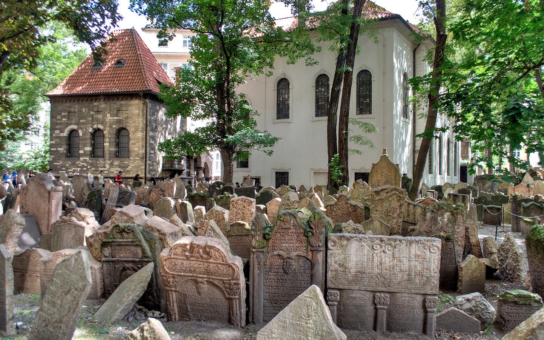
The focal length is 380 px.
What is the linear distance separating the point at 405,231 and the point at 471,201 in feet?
16.9

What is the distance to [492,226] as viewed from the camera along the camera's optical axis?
39.5 ft

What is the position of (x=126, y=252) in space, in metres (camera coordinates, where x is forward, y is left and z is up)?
(4.86, 1.86, -1.06)

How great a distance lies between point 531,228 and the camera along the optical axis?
17.7 ft

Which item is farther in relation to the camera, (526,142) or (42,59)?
(42,59)

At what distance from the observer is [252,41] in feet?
59.3

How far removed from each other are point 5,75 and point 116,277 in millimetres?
29054

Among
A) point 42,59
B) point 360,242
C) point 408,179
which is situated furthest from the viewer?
point 42,59

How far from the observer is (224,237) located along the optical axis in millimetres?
5574

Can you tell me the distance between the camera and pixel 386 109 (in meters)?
21.2

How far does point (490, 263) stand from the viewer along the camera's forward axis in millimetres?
6301

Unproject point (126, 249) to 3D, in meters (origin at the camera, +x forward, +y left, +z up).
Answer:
(4.86, 1.86, -1.01)

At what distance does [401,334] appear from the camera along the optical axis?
442 cm

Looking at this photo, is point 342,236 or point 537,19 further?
point 537,19

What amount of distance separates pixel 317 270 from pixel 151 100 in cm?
2307

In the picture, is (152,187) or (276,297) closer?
(276,297)

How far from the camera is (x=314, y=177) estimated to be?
22.7 meters

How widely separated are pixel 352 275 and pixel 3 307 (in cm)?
361

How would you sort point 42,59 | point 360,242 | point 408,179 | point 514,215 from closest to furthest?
1. point 360,242
2. point 514,215
3. point 408,179
4. point 42,59

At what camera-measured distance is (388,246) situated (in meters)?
4.40

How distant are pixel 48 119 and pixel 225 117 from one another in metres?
39.7

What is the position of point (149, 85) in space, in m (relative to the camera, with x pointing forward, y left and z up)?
(24.88, 8.00, 5.53)

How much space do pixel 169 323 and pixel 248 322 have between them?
928mm
